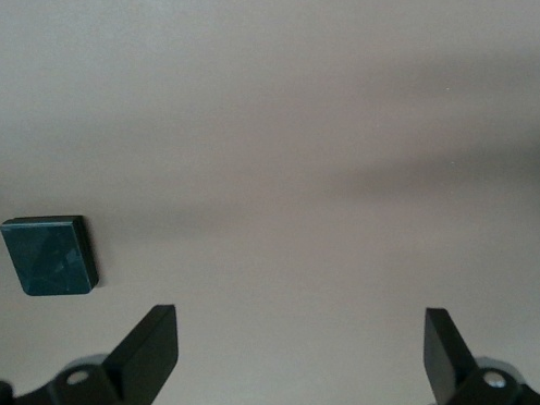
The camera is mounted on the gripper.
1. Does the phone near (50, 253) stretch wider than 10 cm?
no
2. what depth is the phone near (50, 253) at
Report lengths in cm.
41.5 cm
